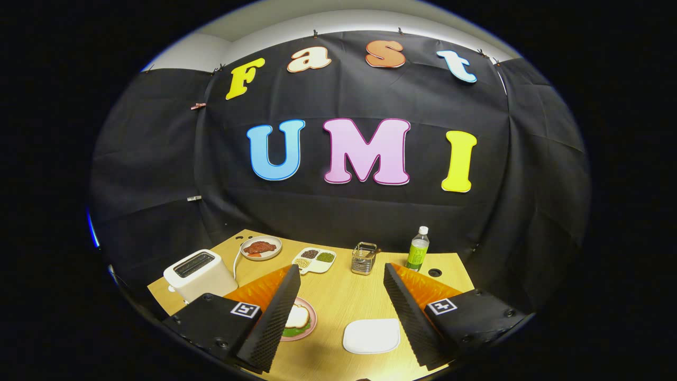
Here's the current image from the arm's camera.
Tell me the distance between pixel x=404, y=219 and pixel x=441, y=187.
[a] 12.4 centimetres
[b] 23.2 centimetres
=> b
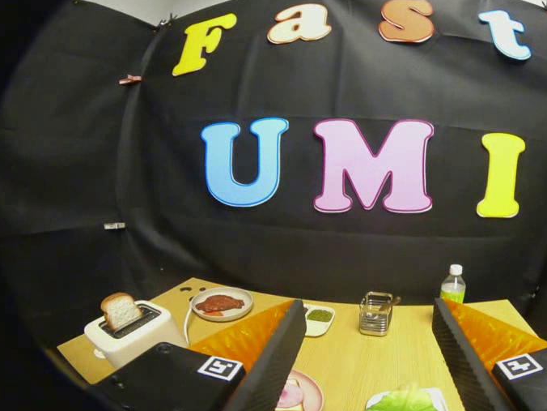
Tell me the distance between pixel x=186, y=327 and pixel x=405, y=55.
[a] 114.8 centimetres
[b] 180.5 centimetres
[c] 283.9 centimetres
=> a
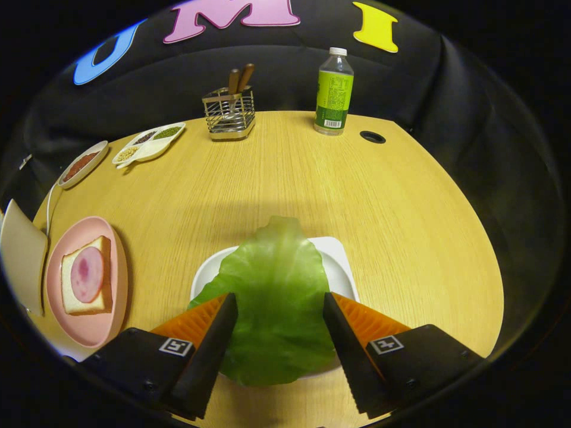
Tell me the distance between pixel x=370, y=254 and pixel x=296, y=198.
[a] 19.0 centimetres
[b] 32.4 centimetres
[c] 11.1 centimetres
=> c
